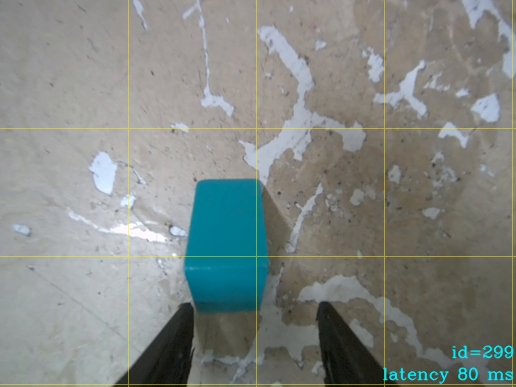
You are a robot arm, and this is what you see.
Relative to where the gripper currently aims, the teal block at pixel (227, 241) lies 9 mm left and 36 mm up.
